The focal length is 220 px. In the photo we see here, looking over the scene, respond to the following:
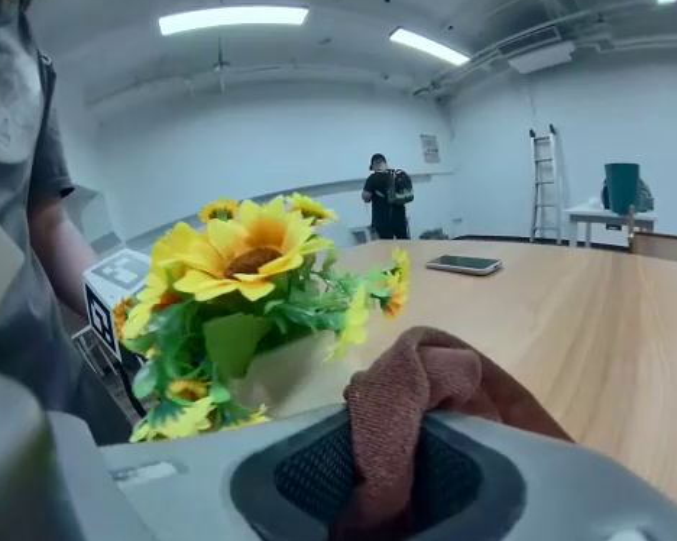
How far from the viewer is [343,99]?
119.63 inches

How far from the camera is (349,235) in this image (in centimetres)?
346.6

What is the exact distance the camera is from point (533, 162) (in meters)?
2.503

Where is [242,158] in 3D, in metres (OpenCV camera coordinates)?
(-1.299, -1.473, 2.731)

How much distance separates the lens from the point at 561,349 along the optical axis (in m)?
0.132

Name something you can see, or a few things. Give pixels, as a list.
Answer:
- brown terry cloth (401, 385)

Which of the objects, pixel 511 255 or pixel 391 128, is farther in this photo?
pixel 391 128

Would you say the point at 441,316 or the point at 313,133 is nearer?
the point at 441,316

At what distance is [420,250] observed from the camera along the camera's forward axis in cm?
71.9

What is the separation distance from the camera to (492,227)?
356.2 centimetres

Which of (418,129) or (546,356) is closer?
(546,356)

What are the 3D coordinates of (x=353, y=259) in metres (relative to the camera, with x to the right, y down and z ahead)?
(0.057, -0.042, 0.840)

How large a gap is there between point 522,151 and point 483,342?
4.327 metres

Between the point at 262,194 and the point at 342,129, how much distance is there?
155.8 centimetres

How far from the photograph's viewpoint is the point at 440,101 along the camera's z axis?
3.642m

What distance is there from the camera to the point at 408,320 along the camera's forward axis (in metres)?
0.287

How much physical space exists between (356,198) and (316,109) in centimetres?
149.9

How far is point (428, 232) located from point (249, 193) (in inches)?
123.82
